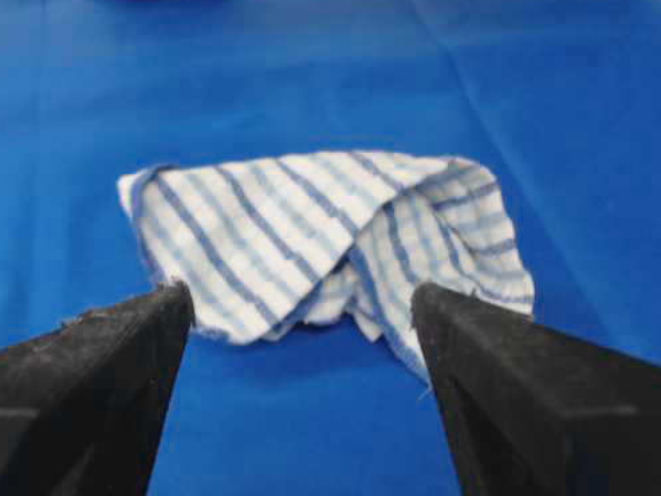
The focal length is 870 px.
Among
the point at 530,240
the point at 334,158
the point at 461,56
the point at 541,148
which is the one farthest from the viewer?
the point at 461,56

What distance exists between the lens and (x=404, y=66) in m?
0.607

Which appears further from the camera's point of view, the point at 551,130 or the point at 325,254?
the point at 551,130

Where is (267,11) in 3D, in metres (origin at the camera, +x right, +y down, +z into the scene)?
(-0.049, -0.184, 0.682)

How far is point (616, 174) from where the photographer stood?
1.643 feet

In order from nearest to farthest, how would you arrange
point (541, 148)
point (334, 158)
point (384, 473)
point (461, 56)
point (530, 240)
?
point (384, 473) < point (334, 158) < point (530, 240) < point (541, 148) < point (461, 56)

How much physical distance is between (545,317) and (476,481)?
292mm

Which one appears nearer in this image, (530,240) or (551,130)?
(530,240)

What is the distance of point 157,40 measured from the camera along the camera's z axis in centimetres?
64.7

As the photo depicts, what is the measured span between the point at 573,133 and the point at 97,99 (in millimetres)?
308

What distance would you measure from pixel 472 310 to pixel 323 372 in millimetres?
256

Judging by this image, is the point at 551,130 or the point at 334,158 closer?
the point at 334,158

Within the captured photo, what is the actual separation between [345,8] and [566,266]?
32.9cm

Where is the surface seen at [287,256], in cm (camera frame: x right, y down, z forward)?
(-1.9, 0.4, 38.4)

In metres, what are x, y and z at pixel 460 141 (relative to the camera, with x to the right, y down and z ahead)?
(0.079, -0.064, 0.531)

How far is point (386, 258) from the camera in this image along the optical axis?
38.4 cm

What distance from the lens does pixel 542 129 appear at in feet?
1.774

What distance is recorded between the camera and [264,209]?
39.7 centimetres

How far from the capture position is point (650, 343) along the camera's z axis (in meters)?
0.396

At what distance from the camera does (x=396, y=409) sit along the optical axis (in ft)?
1.200

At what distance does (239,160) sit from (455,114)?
141mm

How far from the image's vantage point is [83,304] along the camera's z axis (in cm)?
42.2

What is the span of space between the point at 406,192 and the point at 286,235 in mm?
56
